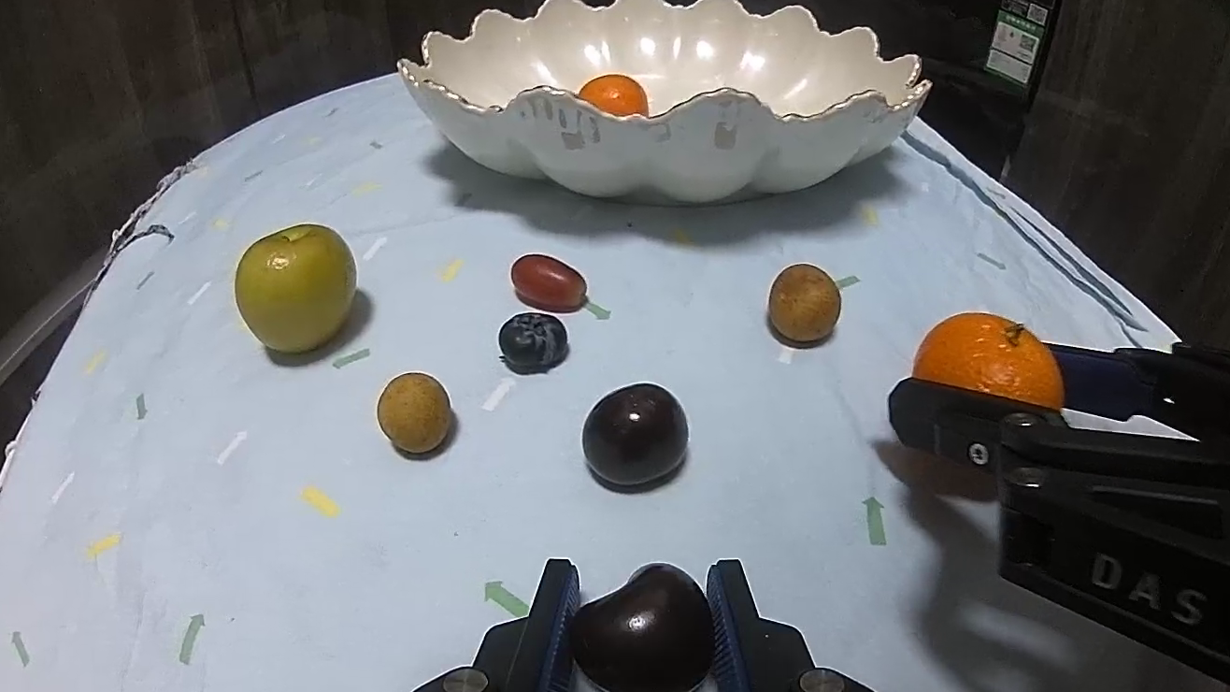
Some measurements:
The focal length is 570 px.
Question: How far apart are the green apple at (296, 300) and the small mandarin at (614, 96) in real space, point to point? Reply in plain English.
Answer: 17.2 cm or so.

Question: Which is nearest the camera out of the green apple and the white scalloped bowl? Reply in plain English.
Answer: I'd say the green apple.

Question: Checking: how far is the red grape from my camera right now? Reply in plain English.
Answer: Maybe 19.6 cm.

Question: What's the distance from my viewpoint to the small mandarin? Reply in plain English.
Answer: Close to 24.0 cm.

Question: Farther one, the light-blue cloth or the dark plum? Reply in plain English.
Answer: I think the light-blue cloth.

Question: Do you know how wide the blueberry is? Reply in plain English.
Answer: It's about 2.2 cm across.

Question: Camera-to-blueberry range? Reply in plain English.
Answer: Roughly 17.5 cm from the viewpoint.

